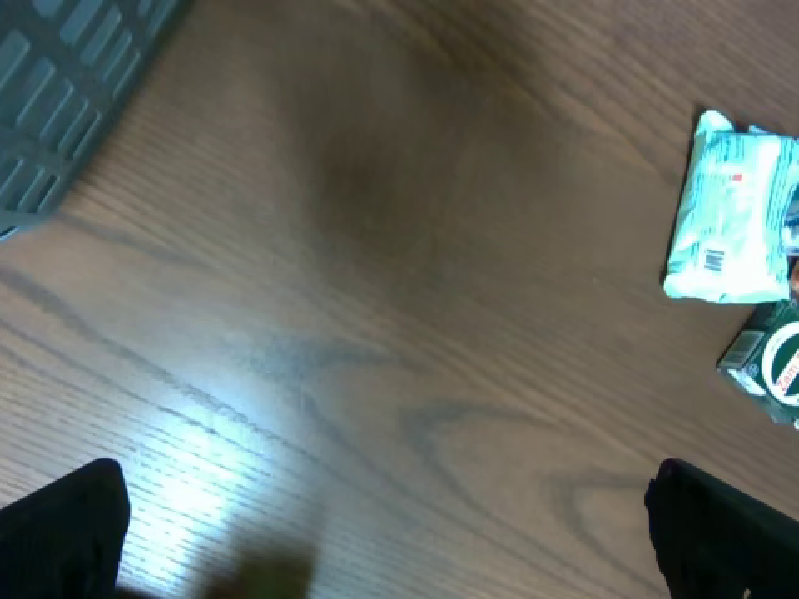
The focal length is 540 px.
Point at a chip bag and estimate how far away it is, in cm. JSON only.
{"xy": [729, 268], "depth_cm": 34.4}
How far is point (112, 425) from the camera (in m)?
0.316
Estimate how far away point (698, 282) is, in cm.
35.0
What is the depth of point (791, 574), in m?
0.061
